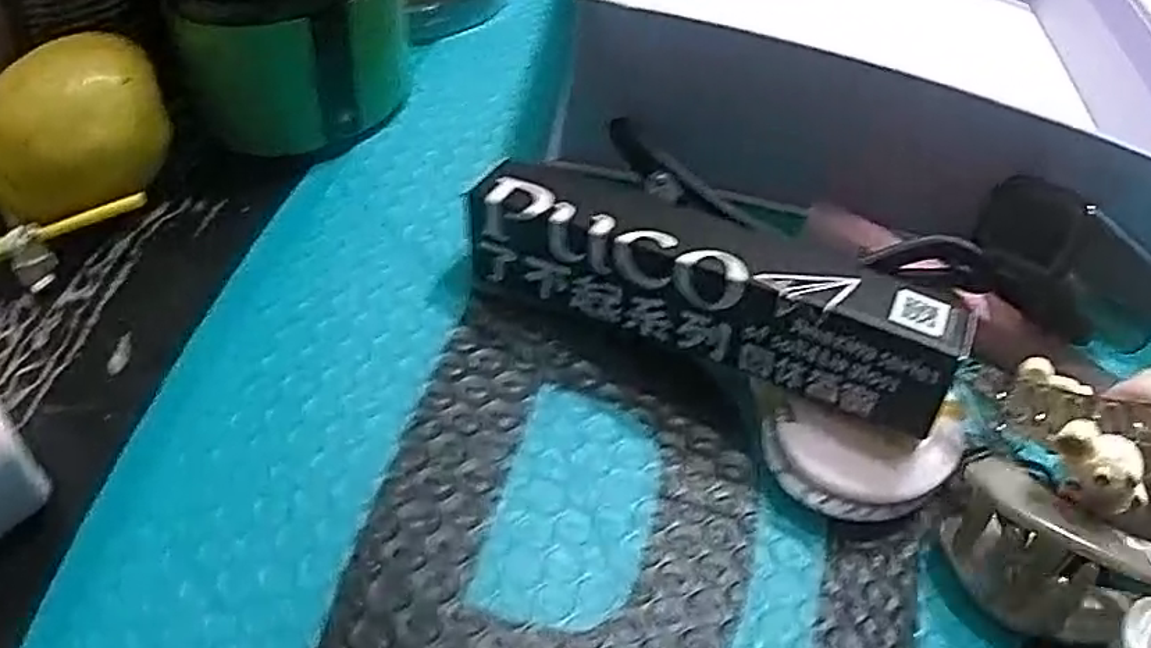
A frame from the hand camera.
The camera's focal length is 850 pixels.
Input: If the image were rotated by four quarter turns, would the lemon sit on the left or right?
Output: left
Input: Is the right half of the image free of the lemon?
Output: yes
